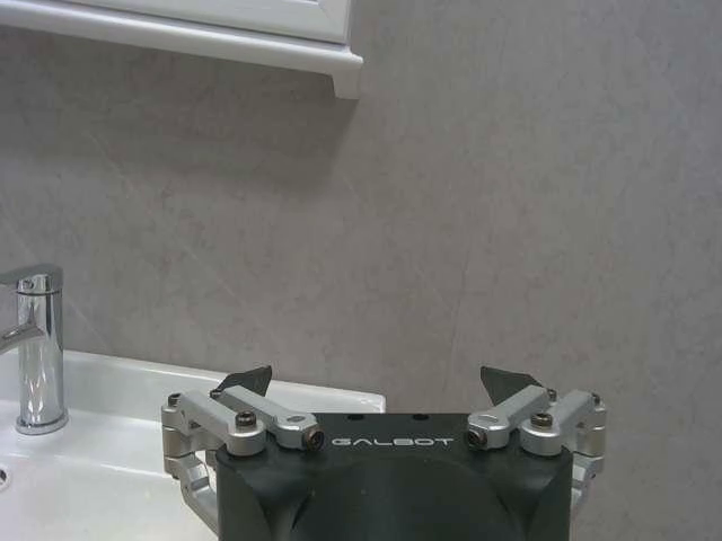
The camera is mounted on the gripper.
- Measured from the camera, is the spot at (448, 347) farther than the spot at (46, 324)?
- Yep.
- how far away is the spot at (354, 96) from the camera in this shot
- About 519 millimetres.
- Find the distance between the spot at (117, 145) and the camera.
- About 527 millimetres.
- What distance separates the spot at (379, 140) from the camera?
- About 539 millimetres.
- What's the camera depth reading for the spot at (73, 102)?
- About 520 millimetres.
